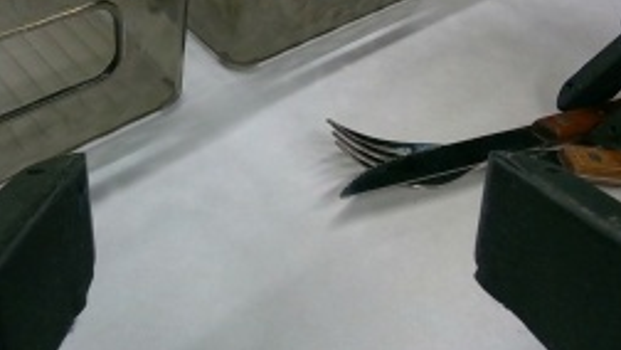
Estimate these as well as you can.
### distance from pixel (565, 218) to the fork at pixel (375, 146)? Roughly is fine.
14cm

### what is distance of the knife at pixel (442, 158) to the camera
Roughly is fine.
22cm

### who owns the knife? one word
Unknown

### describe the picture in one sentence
A gripper's two dark fingers frame a white surface with a fork and a dark-bladed knife on the right and clear, greyish bins at the upper left.

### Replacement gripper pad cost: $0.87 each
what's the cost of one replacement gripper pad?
$0.87 each

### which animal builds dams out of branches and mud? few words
The beaver

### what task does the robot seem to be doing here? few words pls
Probably picking up or sorting cutlery

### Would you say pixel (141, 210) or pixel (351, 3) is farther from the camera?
pixel (351, 3)

